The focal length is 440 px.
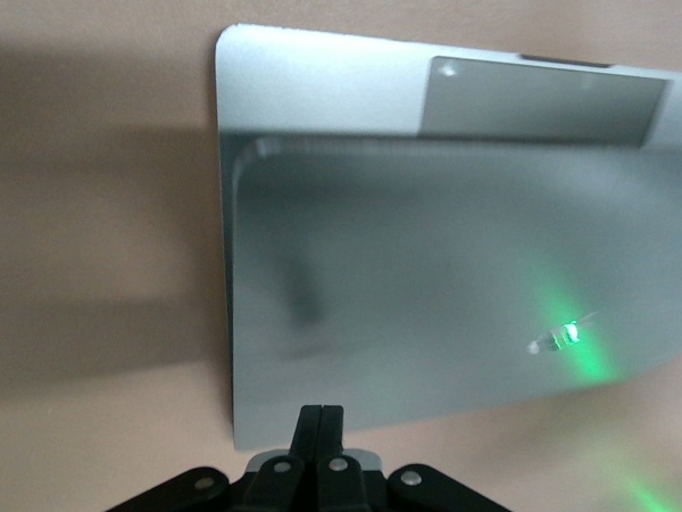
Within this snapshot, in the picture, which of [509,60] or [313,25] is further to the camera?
[509,60]

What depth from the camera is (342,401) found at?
256mm

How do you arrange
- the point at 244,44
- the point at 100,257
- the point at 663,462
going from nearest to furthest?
1. the point at 244,44
2. the point at 100,257
3. the point at 663,462

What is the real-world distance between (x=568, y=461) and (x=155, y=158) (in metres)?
0.408

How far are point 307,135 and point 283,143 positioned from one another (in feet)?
0.034

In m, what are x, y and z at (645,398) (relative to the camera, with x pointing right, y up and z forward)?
(0.262, -0.123, 0.368)

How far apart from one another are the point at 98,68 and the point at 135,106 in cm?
1.6

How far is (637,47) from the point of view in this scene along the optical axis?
0.696 feet

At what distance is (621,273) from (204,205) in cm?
25.4

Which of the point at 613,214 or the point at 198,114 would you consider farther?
the point at 613,214

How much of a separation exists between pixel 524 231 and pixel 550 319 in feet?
0.250

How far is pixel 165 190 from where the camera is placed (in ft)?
0.586

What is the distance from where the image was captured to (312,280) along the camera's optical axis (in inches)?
8.32

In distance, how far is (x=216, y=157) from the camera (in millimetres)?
179

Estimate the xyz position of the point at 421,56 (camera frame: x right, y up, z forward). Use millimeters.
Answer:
(33, 82, 181)

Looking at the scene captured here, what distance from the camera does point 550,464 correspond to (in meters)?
0.373

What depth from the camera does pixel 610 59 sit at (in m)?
0.211

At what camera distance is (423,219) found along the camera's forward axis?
21.2cm

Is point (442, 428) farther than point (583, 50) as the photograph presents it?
Yes

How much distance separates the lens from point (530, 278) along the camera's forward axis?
0.828 ft

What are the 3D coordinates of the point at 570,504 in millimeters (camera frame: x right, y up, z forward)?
(226, -245, 422)

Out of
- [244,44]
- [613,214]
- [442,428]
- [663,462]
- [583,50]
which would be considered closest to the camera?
[244,44]

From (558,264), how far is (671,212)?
8.0 cm
